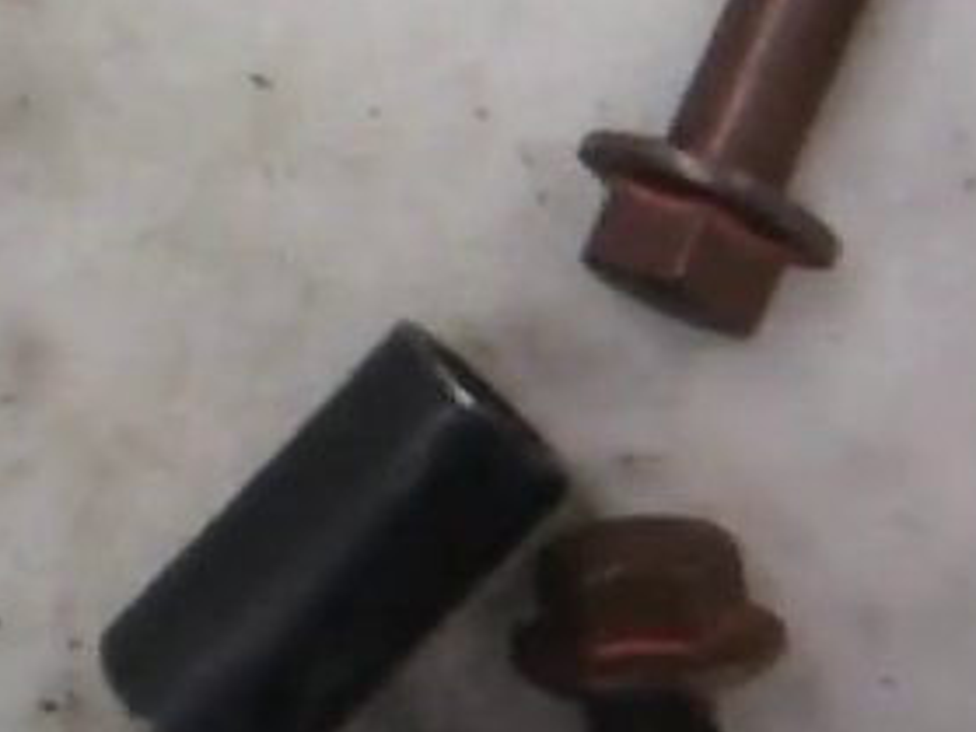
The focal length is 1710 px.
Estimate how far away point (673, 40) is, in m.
0.133
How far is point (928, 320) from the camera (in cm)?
13.5
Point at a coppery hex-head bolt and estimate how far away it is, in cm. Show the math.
Location: (648, 604)
Edges: (540, 609), (760, 609)
Span in the image = 760 - 540 = 220 px
True span ~ 1.7 cm
Distance from the camera = focal length * true span / span in the image = 1710 * 1.7 / 220 = 13.2 cm
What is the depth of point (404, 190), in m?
0.134
